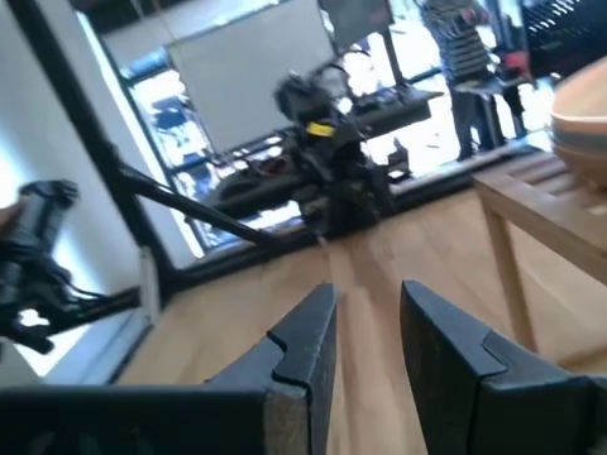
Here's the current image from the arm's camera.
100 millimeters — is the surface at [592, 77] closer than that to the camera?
no
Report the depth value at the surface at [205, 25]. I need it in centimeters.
Estimated at 336.6 centimeters.
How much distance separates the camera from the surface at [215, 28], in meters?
Roughly 3.210 meters.
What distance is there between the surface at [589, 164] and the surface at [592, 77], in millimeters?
Estimated: 109 millimeters.
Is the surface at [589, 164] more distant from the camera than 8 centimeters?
yes
